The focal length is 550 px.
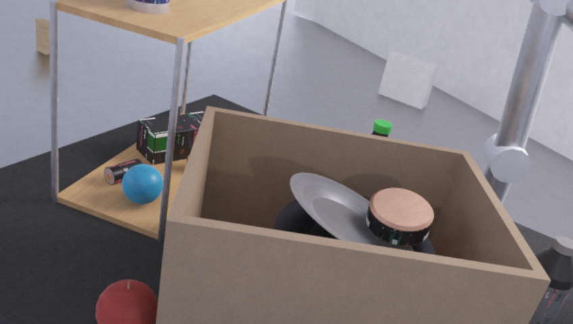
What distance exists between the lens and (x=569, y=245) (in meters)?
0.79

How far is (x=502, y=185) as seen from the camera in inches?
40.81

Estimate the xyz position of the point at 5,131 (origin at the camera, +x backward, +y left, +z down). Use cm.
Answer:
(-249.1, 126.9, -13.6)

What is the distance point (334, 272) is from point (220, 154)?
0.32 m

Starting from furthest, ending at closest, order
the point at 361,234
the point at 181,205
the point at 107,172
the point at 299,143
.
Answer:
the point at 107,172 → the point at 299,143 → the point at 361,234 → the point at 181,205

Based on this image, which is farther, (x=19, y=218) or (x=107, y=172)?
(x=107, y=172)

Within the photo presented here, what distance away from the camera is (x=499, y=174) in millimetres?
1014

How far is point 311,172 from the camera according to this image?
84.2cm

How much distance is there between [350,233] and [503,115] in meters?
0.47

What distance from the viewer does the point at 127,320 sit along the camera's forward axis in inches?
25.33

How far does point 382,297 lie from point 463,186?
0.29 metres

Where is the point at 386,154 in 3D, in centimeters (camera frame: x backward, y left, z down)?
(-82.7, -15.0, -1.2)

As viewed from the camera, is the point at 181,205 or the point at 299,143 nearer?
the point at 181,205

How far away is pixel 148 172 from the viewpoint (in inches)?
35.18

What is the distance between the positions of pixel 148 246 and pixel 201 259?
0.31 m

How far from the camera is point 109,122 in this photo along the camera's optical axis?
9.062ft

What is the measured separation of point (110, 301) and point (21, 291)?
6.06 inches

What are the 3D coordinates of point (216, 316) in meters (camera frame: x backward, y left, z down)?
(-0.599, 0.076, 0.168)

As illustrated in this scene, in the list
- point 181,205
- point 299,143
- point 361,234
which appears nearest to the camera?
point 181,205

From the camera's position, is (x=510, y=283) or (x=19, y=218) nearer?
(x=510, y=283)

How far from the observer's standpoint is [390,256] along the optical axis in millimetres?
560

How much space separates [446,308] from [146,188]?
50.7 centimetres

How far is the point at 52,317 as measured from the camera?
2.262 feet
